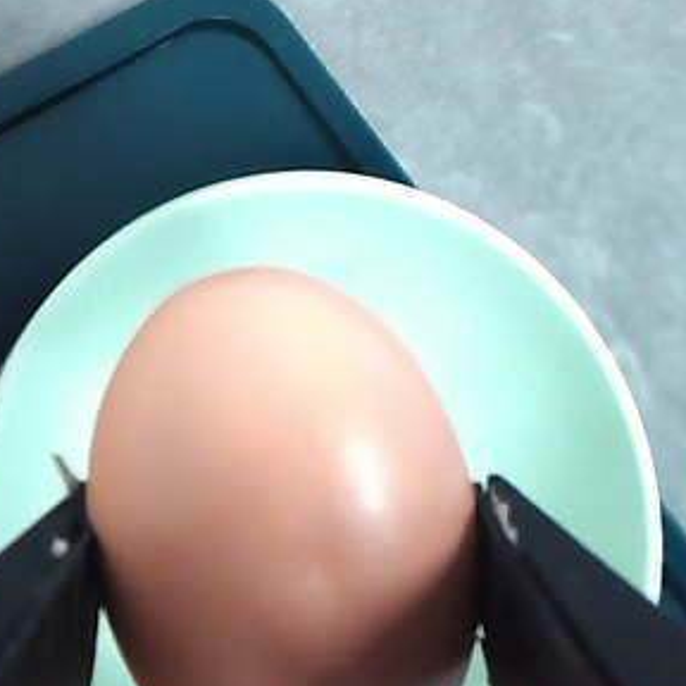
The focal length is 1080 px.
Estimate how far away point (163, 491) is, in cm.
10.9
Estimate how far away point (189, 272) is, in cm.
24.2
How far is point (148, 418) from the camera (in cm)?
11.2
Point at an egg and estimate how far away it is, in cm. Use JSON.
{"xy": [282, 496], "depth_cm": 10.6}
